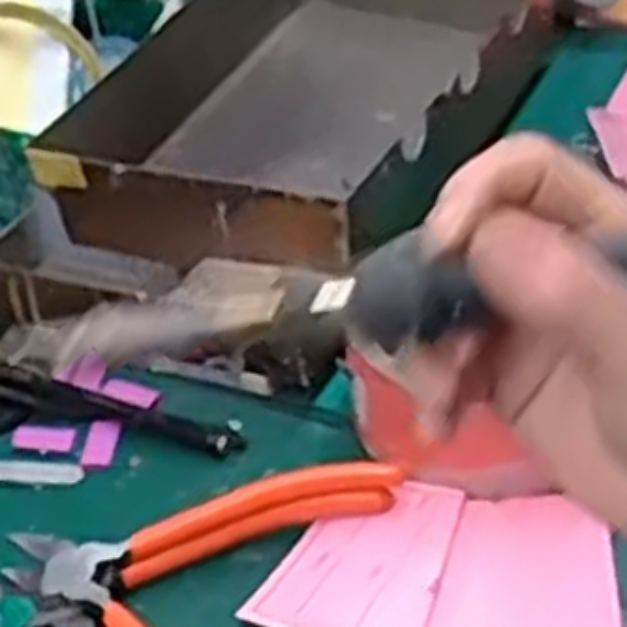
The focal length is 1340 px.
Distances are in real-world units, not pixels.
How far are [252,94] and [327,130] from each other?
5.9 cm

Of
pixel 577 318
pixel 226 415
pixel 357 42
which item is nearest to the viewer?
pixel 577 318

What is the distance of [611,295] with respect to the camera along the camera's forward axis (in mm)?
283

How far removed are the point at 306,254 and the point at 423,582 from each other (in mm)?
162

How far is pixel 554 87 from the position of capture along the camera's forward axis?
716mm

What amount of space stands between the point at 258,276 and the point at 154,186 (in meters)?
0.060

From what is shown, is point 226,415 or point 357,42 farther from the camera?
point 357,42

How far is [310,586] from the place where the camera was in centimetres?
47.7

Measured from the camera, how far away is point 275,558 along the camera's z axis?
50.0 centimetres

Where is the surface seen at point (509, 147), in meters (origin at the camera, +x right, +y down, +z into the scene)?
(0.044, -0.037, 0.300)

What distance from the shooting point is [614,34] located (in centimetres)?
76.9

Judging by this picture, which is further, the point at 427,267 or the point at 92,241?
the point at 92,241

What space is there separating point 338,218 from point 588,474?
0.801 ft

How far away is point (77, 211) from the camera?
2.017 feet

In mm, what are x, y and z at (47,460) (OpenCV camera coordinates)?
(-108, 60, 549)

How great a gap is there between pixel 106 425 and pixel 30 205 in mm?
132

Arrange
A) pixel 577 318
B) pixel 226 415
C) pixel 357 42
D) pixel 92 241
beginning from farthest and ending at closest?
1. pixel 357 42
2. pixel 92 241
3. pixel 226 415
4. pixel 577 318

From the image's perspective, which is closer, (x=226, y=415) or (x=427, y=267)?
(x=427, y=267)

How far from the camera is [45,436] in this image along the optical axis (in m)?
0.557

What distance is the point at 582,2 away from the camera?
30.44 inches

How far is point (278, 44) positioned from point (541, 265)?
52.2 centimetres

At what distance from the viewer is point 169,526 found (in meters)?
0.497

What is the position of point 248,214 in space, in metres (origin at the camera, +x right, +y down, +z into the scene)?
(-0.027, -0.041, 0.574)
